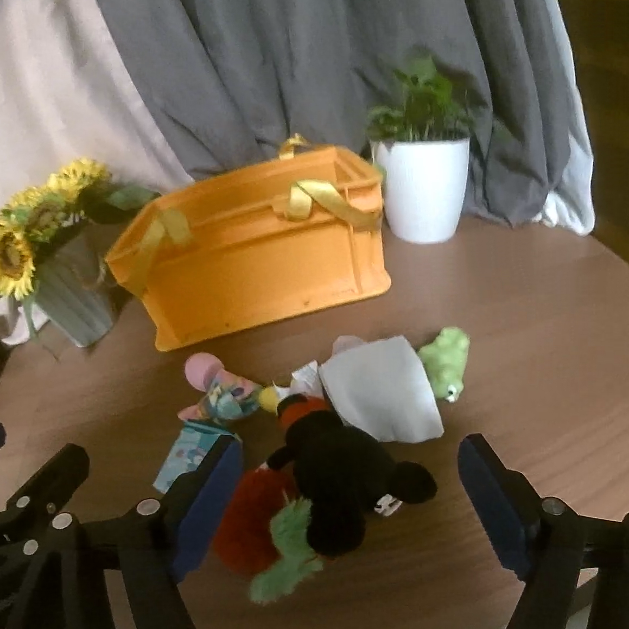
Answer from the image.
Is the width of the white cloth at [376, 385] greater than 0.09 m? (Y/N)
Answer: N
In this wrist-camera shot, is the orange plastic bin at [249, 265] to the right or the left of the white plant pot at [427, 175]?
Answer: left
With respect to the white cloth at [376, 385], is the orange plastic bin at [249, 265] on the right or the left as seen in the photo?
Answer: left
i need to know: does the white plant pot at [427, 175] go farther from the camera or closer to the camera when it's moved to the white cloth at [376, 385]?
Answer: closer
Picture-wise, does getting the orange plastic bin at [249, 265] to the white cloth at [376, 385] require moving it down or up?
Answer: down
The black plush toy is the goal; which way does the white plant pot at [427, 175] move relative to the camera: farther or closer?
Answer: closer
Starting at the white plant pot at [427, 175] in the picture, would you move down or up to reach the white cloth at [376, 385]?
Answer: down
